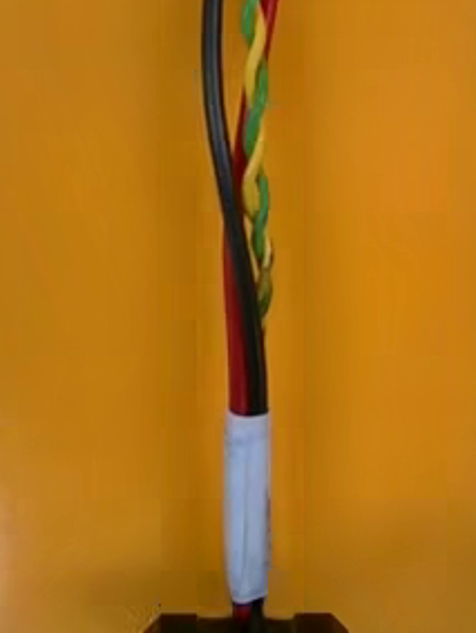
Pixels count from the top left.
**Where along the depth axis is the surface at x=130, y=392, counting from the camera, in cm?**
10.3cm.

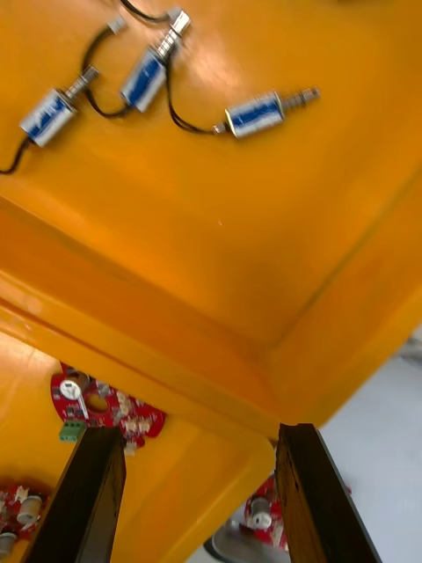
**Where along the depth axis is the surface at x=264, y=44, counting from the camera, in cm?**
19.1cm.

